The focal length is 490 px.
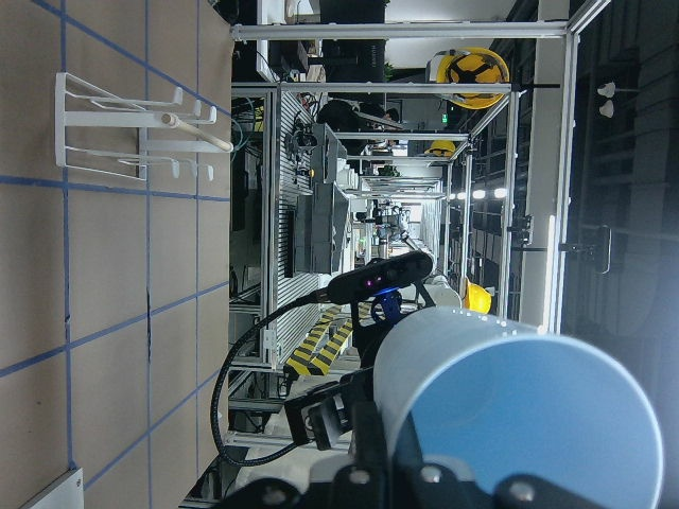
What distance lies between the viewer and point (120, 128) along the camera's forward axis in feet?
2.748

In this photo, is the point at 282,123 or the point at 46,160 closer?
the point at 46,160

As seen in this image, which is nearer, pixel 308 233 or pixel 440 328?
pixel 440 328

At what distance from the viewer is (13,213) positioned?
2.010 ft

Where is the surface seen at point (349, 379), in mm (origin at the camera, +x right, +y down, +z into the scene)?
(3, 76, 296)

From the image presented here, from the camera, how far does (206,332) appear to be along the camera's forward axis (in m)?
1.288

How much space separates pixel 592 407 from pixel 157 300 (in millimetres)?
961

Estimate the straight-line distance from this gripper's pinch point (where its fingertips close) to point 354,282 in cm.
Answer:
22.1

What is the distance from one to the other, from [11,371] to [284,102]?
1.373 meters

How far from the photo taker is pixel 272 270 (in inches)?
75.15

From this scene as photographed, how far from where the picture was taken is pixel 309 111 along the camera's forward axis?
216.6 centimetres

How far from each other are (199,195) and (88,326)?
48.8 cm

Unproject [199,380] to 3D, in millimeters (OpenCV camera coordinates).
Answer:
(-371, 326, 1263)

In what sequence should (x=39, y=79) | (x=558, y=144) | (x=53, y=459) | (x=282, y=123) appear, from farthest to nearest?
(x=282, y=123) → (x=558, y=144) → (x=53, y=459) → (x=39, y=79)

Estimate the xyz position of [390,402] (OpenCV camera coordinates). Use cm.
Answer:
(1.4, 4.5, 14.7)

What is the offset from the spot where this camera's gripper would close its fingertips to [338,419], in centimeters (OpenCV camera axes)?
(-1.5, 3.1, 10.4)

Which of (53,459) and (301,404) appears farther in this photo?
(53,459)

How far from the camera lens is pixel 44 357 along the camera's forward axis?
0.683 metres

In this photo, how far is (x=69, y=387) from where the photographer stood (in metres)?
0.741

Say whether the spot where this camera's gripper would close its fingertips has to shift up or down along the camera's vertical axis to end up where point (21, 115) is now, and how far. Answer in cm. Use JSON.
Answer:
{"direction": "up", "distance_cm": 23.4}

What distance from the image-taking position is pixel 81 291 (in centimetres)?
75.7

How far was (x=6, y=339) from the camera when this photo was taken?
2.018 ft

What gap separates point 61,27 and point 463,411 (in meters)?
0.750

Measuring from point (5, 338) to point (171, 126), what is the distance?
33.8cm

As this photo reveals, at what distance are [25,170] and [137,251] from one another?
1.008ft

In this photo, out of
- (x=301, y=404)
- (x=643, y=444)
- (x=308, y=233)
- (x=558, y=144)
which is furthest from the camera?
(x=308, y=233)

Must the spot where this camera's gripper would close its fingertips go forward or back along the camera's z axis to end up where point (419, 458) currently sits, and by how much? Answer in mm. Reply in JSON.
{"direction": "back", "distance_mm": 38}
